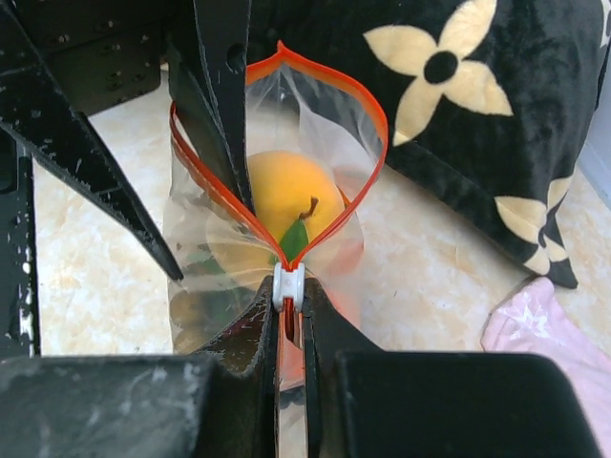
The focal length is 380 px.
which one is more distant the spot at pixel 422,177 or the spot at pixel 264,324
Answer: spot at pixel 422,177
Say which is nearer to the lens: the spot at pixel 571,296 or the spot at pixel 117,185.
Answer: spot at pixel 117,185
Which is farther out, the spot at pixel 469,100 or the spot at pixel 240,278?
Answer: spot at pixel 469,100
